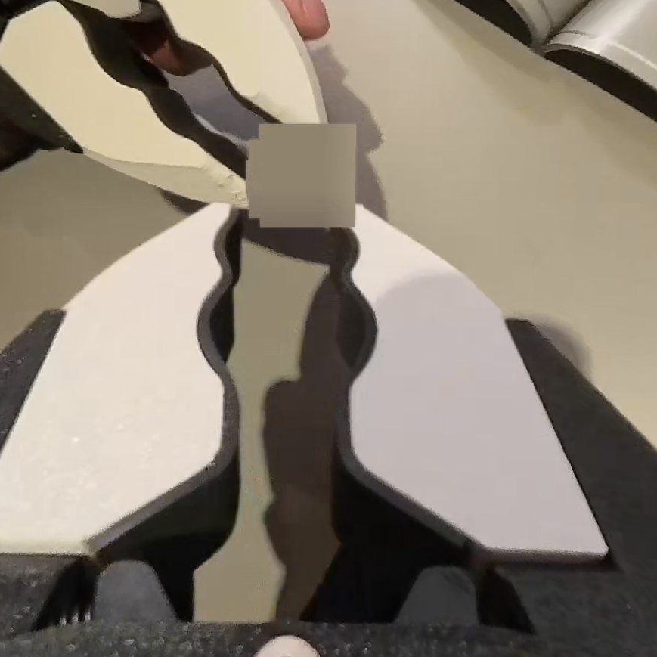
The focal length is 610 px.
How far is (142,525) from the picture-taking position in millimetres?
67

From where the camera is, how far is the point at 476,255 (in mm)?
232

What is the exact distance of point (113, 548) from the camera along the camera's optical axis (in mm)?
66

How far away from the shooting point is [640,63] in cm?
20.2

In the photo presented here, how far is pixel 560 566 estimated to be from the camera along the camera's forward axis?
6.9cm

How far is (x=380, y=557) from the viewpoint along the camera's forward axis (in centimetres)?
8.0

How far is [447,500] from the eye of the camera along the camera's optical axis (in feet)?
0.24

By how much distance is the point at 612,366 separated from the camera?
209 millimetres

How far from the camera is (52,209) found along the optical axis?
0.32 meters

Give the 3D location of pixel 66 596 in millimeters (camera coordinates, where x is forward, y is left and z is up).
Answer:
(64, 27, -26)

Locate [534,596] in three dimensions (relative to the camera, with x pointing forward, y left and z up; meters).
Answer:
(0.066, -0.020, -0.025)
